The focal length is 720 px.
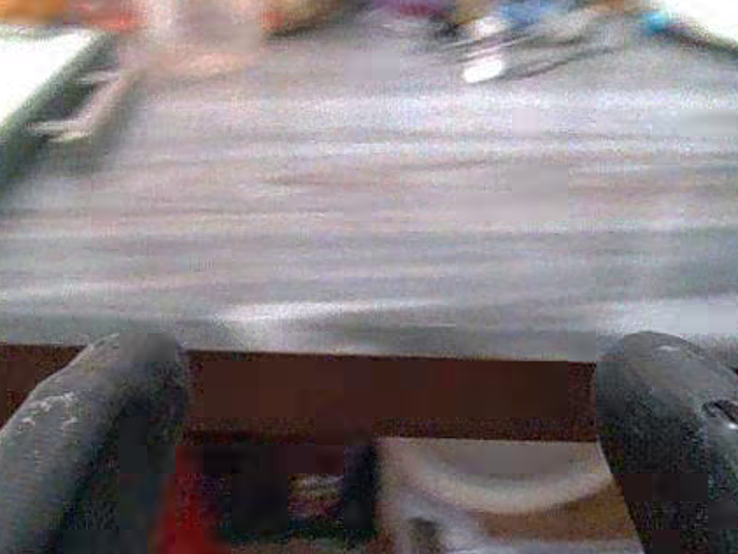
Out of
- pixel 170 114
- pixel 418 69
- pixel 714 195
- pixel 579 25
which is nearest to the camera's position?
pixel 714 195

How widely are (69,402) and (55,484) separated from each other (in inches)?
0.49

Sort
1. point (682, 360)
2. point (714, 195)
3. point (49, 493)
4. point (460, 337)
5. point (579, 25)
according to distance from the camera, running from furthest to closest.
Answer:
point (579, 25)
point (714, 195)
point (460, 337)
point (682, 360)
point (49, 493)

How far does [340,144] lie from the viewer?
401 mm

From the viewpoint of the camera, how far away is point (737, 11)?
0.589 meters

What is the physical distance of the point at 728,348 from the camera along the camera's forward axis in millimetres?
261

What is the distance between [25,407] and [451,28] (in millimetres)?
610

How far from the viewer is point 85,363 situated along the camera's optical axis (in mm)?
83

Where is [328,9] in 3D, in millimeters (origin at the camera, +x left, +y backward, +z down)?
(35, -640, -231)

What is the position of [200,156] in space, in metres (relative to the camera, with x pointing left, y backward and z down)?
(0.088, -0.381, -0.063)

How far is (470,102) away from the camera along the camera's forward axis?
1.558 feet

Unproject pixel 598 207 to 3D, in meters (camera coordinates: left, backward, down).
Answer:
(-0.109, -0.344, -0.032)

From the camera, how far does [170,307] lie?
26.0 cm

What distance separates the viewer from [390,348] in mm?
259

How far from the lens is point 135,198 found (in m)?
0.334

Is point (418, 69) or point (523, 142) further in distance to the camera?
point (418, 69)

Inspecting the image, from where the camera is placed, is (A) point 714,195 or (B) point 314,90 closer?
(A) point 714,195

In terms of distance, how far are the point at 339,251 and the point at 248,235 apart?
0.041 m

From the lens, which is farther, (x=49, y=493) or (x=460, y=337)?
(x=460, y=337)

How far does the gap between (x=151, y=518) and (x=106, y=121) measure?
377 millimetres

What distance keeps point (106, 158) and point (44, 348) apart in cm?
15.0

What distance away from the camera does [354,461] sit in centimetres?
91.5

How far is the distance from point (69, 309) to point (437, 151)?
0.217 metres
